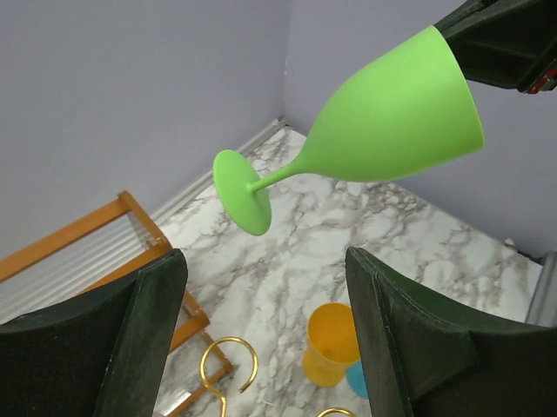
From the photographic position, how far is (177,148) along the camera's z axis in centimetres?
71.7

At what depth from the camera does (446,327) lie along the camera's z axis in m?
0.063

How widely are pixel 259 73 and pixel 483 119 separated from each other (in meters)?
0.494

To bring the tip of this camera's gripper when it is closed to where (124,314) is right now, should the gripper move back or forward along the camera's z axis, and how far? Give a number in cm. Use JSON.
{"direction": "back", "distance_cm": 5.9}

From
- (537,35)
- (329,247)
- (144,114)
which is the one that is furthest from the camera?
(329,247)

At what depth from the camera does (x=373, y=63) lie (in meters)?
0.210

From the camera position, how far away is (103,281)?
1.125 ft

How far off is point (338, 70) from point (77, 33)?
0.543 metres

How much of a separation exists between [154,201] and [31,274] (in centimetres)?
40.8

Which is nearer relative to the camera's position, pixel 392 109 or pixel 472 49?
pixel 392 109

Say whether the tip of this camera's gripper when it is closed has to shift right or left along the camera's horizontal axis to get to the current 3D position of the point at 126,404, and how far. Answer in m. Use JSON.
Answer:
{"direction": "left", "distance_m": 0.034}

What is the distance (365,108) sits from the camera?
0.198 meters

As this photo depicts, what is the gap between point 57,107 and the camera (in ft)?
1.563

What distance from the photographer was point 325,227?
76.0 centimetres

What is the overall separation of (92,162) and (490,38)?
57.6cm

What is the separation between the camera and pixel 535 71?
0.742 ft

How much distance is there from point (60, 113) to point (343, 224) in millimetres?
562

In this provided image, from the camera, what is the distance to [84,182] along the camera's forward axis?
1.898ft

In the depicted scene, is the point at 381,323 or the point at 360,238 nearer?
the point at 381,323

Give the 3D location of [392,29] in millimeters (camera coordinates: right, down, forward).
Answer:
(217, -361, 666)

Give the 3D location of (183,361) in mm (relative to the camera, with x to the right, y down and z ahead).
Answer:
(-166, 252, 573)

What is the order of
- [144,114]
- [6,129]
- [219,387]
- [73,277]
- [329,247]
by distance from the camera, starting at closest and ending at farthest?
[73,277] → [6,129] → [219,387] → [144,114] → [329,247]

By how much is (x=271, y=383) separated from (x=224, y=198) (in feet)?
1.422

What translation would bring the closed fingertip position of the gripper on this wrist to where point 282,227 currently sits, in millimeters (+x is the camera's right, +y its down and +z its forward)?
(9, 13, 605)

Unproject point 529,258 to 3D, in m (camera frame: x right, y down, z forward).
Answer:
(0.556, 0.102, 0.756)

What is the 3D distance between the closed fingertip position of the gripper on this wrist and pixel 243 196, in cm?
12.1

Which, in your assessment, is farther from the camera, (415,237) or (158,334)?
(415,237)
